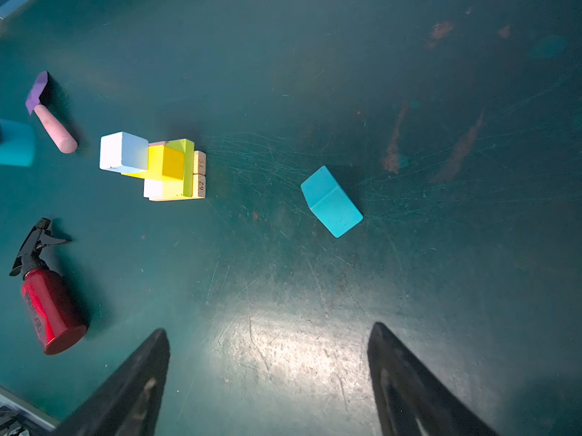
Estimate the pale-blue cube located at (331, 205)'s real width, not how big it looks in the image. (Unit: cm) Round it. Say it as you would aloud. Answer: three centimetres
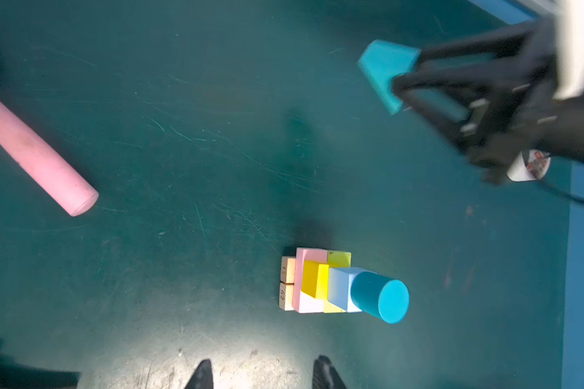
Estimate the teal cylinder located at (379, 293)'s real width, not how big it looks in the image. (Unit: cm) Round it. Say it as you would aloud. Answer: three centimetres
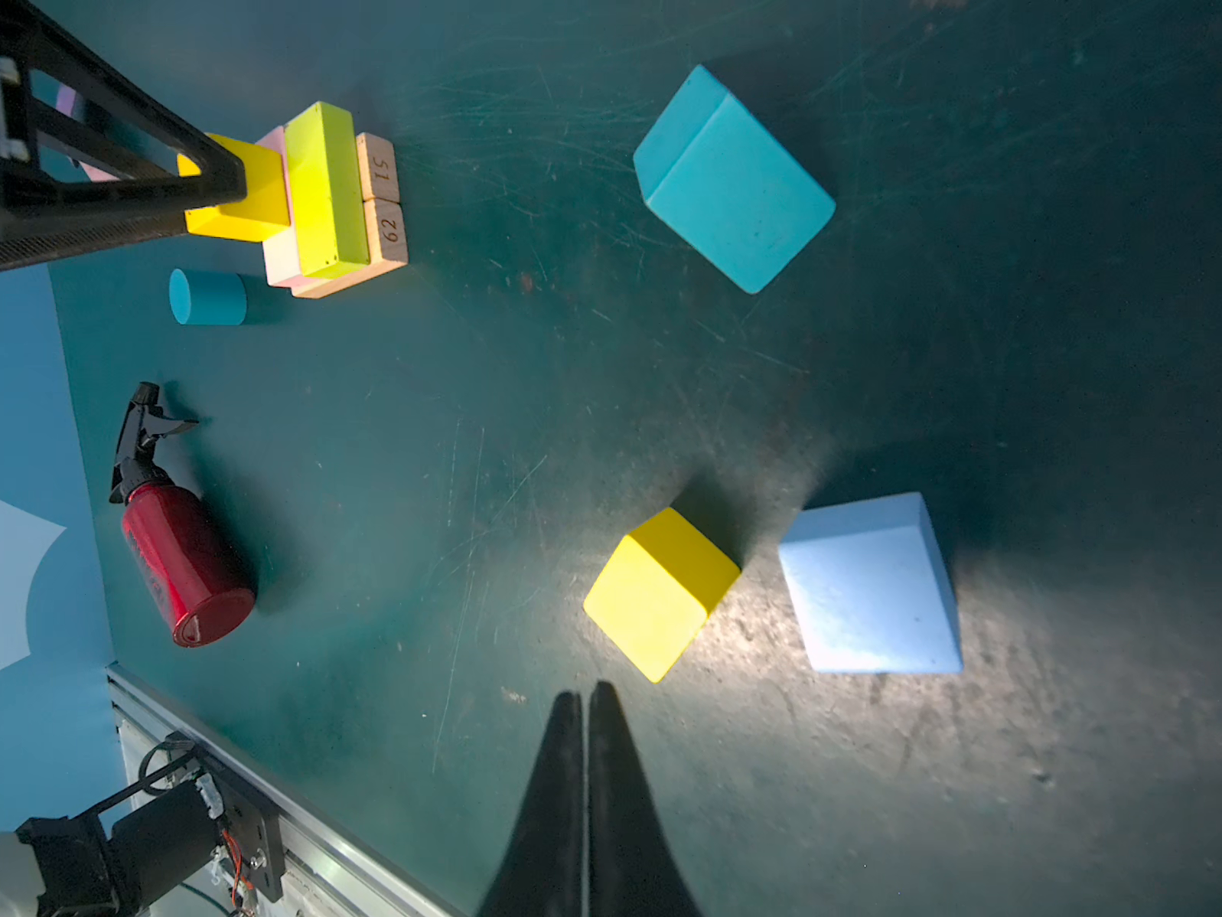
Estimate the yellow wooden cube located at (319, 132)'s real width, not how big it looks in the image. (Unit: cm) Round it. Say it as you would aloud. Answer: three centimetres
